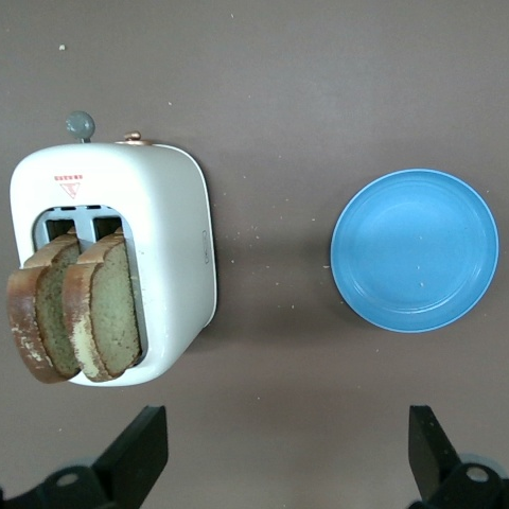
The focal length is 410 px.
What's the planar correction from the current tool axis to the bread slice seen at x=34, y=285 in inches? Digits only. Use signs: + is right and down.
-7.5, -1.2

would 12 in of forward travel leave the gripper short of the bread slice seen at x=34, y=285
No.

